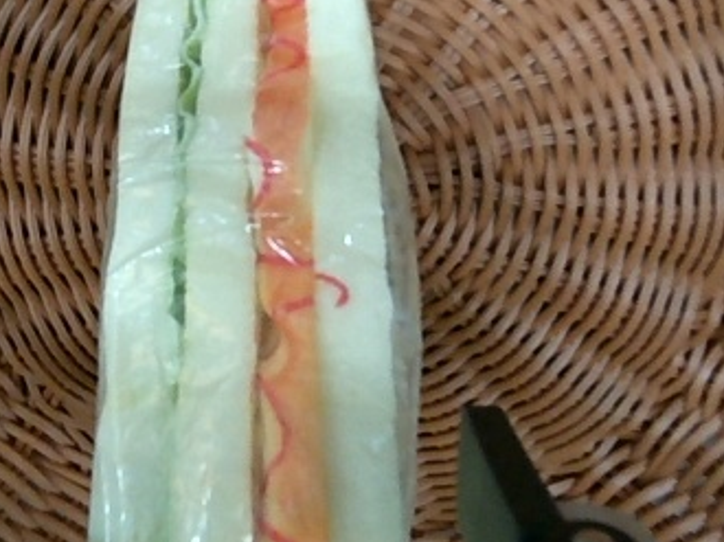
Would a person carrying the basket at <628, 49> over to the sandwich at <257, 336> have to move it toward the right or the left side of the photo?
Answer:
left
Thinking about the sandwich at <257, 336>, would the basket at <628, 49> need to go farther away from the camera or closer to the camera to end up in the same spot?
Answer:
closer
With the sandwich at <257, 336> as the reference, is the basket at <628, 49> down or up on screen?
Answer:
up
